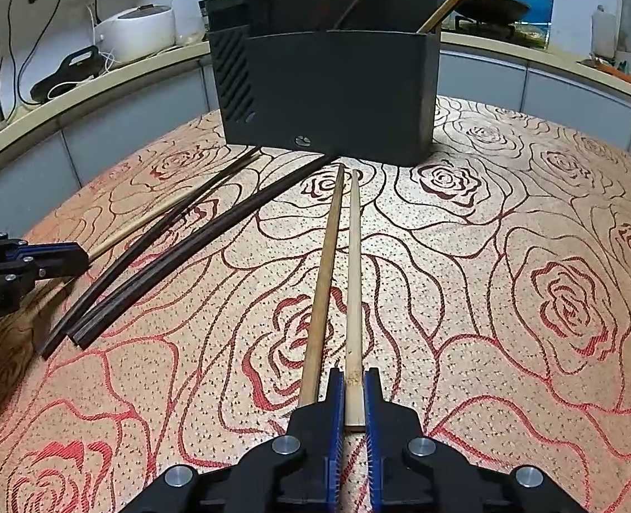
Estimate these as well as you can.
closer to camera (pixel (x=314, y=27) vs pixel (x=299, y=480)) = pixel (x=299, y=480)
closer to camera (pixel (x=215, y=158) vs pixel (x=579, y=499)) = pixel (x=579, y=499)
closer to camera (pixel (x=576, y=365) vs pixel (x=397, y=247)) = pixel (x=576, y=365)
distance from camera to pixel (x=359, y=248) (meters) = 0.19
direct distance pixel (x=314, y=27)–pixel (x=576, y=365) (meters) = 0.33
